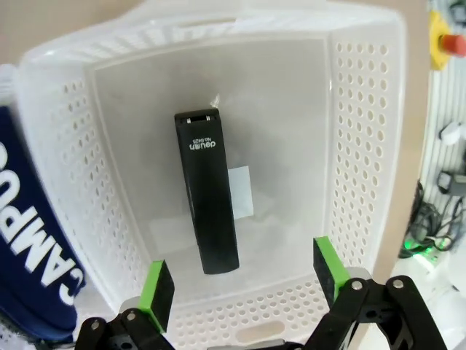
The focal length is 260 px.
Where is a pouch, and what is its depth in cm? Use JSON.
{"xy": [29, 240], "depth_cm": 16.7}
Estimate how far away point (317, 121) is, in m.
0.224
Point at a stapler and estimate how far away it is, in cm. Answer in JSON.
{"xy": [207, 194], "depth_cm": 19.1}
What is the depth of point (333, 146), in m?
0.224
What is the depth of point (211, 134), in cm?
17.6
